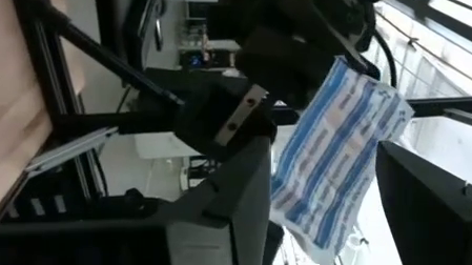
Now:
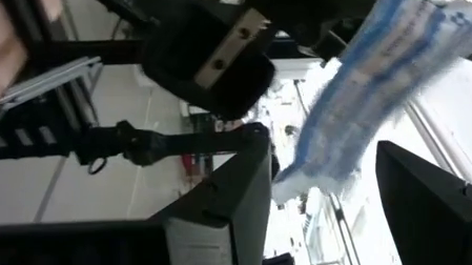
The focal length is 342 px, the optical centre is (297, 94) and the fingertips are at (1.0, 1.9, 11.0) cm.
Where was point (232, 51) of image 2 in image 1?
[242, 116]
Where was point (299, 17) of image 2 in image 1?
[290, 90]
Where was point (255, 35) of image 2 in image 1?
[259, 103]
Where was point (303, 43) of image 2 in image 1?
[295, 108]
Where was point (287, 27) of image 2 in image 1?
[284, 98]
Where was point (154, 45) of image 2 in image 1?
[185, 114]
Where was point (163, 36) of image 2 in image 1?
[192, 107]
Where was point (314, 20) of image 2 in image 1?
[303, 92]
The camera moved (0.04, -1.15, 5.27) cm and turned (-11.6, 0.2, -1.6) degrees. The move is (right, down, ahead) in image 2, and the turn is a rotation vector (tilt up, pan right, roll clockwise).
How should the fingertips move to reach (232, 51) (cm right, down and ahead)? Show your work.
Match in image 1: (242, 116)
Lens distortion: small
With the camera's turn undone = (242, 116) rotated by (11.6, -0.2, 1.6) degrees = (241, 45)
Disparity in x = 241 - 232 = 9 px, too small to triangulate
Depth by eye ≈ 16.8 cm
Right of the camera = (x - centre x) · depth / focal length = (232 - 297) · 16.8 / 342 = -3.2 cm
Down from the camera = (y - centre y) · depth / focal length = (51 - 94) · 16.8 / 342 = -2.1 cm
Offset = (right, down, depth) - fingertips = (-3.2, -2.1, 16.8) - (1.0, 1.9, 11.0) = (-4.2, -4.0, 5.8) cm
Between the fingers? no
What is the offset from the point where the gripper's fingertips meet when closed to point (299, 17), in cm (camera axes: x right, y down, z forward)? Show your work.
Match in image 1: (290, 90)
Lens distortion: small
With the camera's turn undone = (290, 90) rotated by (11.6, -0.2, 1.6) degrees = (290, 19)
Disparity in x = 290 - 299 = -9 px, too small to triangulate
Depth by eye ≈ 15.2 cm
Right of the camera = (x - centre x) · depth / focal length = (299 - 297) · 15.2 / 342 = 0.1 cm
Down from the camera = (y - centre y) · depth / focal length = (17 - 94) · 15.2 / 342 = -3.4 cm
Offset = (right, down, depth) - fingertips = (0.1, -3.4, 15.2) - (1.0, 1.9, 11.0) = (-0.9, -5.3, 4.2) cm
Between the fingers? no
